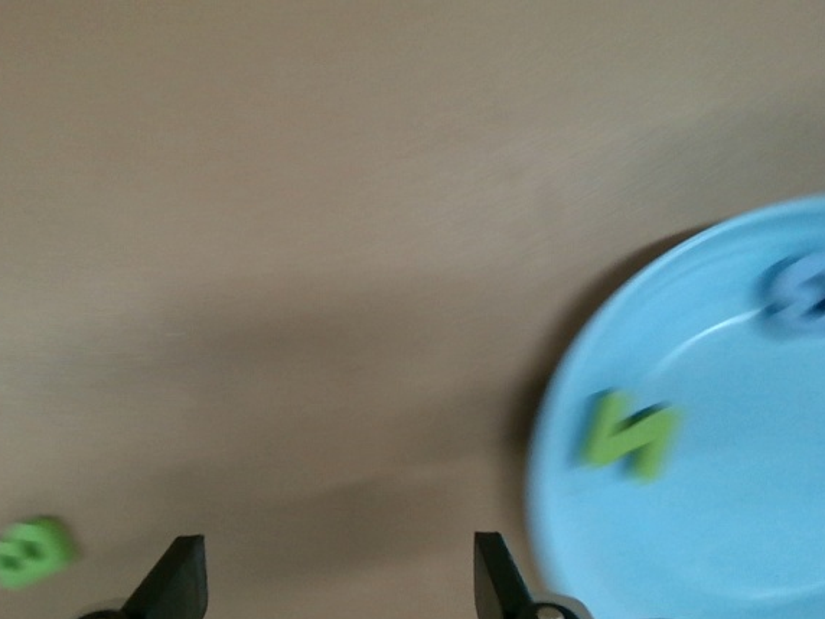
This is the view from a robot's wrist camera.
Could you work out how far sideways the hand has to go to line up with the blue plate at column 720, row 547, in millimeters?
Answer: It's 151 mm to the right.
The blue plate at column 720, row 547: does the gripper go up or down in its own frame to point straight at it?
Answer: Move the gripper down.
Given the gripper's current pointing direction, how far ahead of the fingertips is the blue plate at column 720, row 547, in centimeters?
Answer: 5.5 cm ahead.
